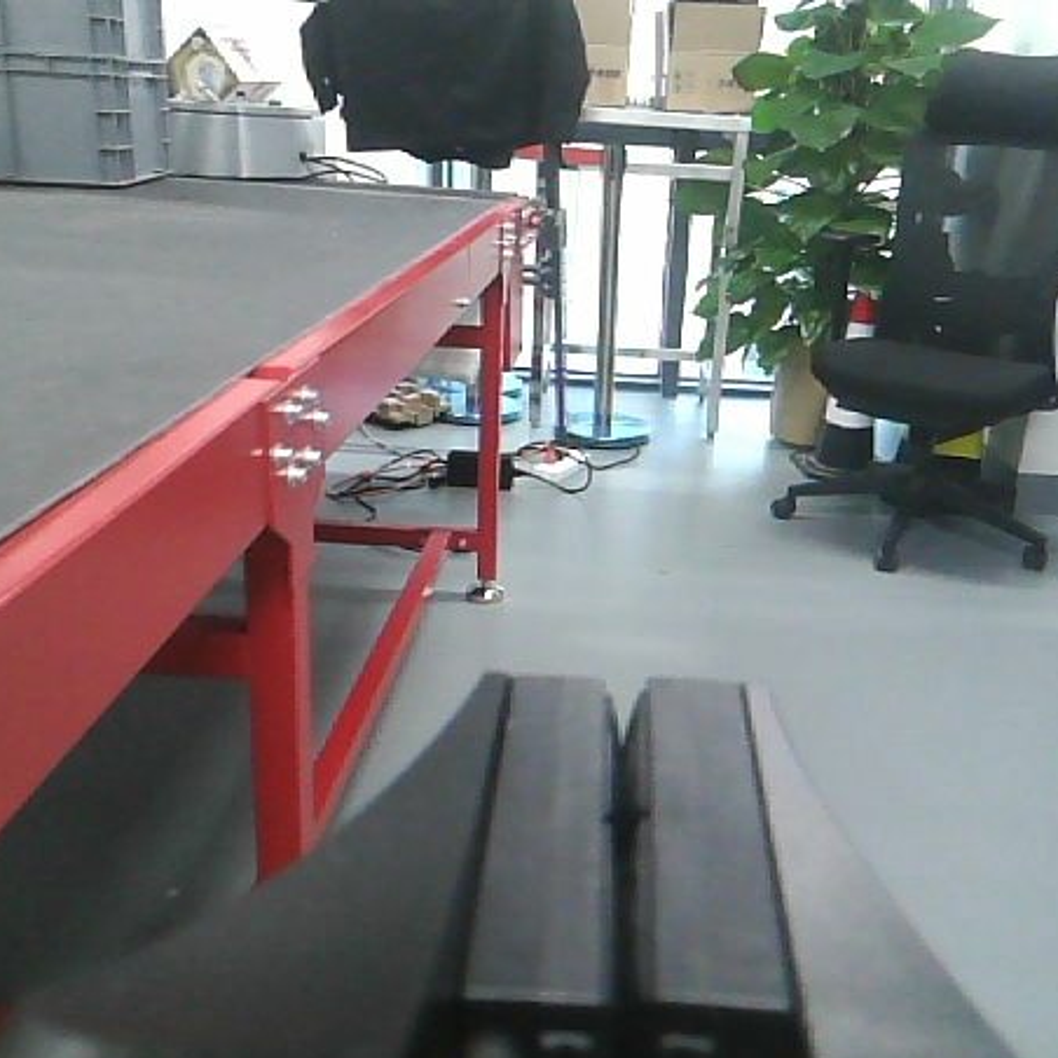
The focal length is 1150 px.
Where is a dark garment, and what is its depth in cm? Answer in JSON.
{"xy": [448, 73], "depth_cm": 244.3}
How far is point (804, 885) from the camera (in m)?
0.087
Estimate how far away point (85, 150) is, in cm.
124.8
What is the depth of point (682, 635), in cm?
230.9
